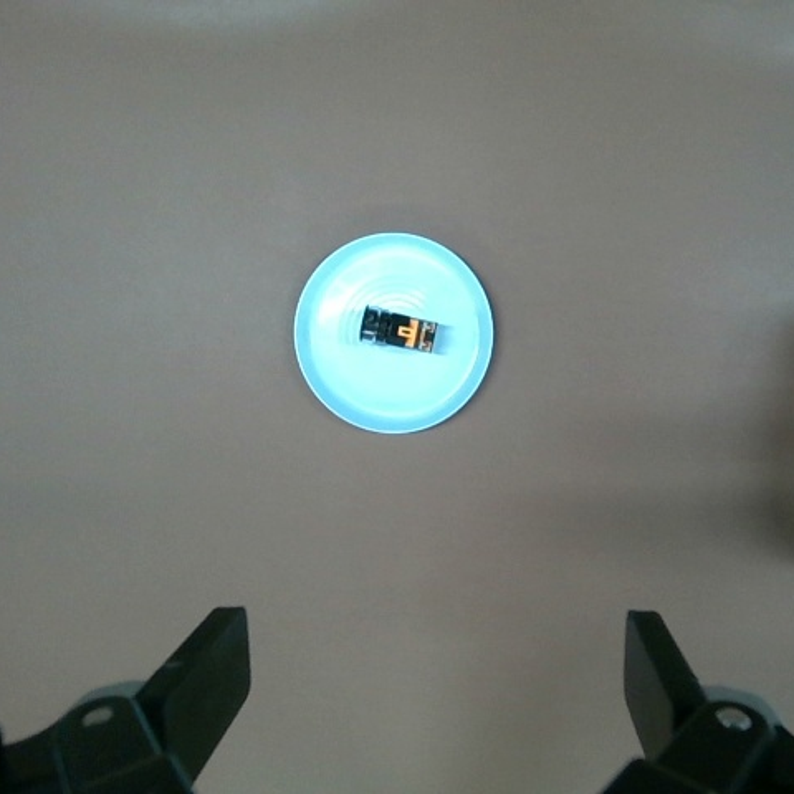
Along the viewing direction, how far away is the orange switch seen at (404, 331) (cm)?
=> 57.5 cm.
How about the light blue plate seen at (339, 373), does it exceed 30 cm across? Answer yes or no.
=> No.
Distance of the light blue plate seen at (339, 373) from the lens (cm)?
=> 61.5 cm.
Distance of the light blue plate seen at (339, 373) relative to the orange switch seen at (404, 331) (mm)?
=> 85 mm.
